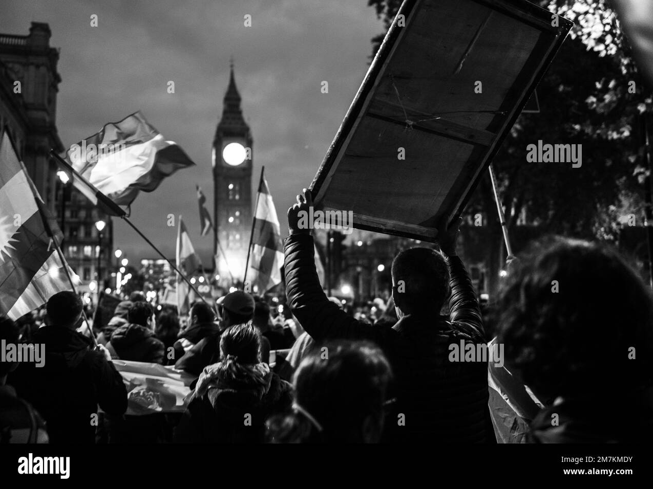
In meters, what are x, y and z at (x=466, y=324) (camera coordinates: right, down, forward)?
(0.72, 0.41, 2.89)

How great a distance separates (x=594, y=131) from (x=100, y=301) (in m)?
11.8

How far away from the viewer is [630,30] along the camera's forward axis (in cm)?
164

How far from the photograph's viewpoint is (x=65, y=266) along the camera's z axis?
5510mm

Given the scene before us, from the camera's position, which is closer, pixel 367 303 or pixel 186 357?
pixel 186 357

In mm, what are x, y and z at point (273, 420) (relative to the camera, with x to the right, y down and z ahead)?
(-162, 536, 1721)

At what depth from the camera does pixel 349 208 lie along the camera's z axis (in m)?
2.93

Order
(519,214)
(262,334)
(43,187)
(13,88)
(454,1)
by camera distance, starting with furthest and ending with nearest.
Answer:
(43,187) > (13,88) > (519,214) > (262,334) > (454,1)

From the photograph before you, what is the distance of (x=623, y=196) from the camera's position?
2554 cm

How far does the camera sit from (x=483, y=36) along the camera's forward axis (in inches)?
101

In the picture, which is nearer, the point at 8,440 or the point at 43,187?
the point at 8,440

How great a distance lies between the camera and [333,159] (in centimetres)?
265

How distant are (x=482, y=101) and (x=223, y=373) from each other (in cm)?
213

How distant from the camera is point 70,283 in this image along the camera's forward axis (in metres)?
5.48

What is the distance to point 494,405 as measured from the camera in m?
3.81

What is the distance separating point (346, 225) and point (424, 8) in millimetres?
1072

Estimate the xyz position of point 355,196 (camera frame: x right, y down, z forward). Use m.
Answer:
(0.15, -0.25, 2.91)

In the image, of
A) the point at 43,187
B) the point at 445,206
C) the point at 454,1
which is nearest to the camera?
the point at 454,1

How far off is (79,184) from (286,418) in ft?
20.2

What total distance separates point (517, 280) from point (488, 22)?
56.2 inches

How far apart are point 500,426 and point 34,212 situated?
4.69 metres

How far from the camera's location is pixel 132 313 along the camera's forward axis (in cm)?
657
